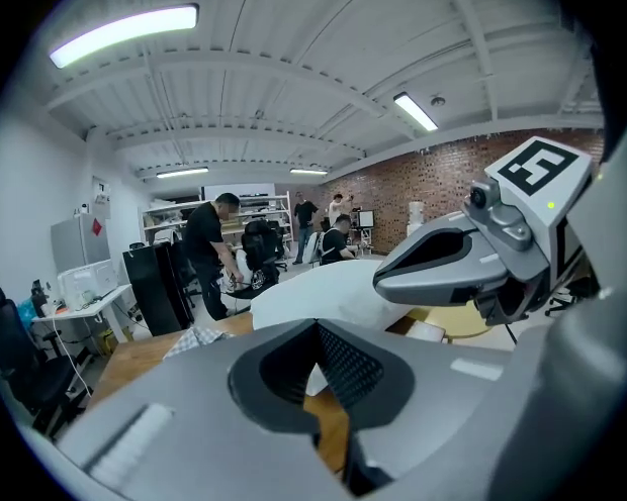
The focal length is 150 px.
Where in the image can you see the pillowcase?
(195, 336)

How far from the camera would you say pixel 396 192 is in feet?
10.441

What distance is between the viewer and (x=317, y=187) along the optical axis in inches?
217.49

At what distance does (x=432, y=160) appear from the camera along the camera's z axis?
2.374 metres

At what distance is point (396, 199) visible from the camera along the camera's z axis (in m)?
3.206

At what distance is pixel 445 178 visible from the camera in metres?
2.238

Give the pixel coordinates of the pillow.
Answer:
(322, 286)
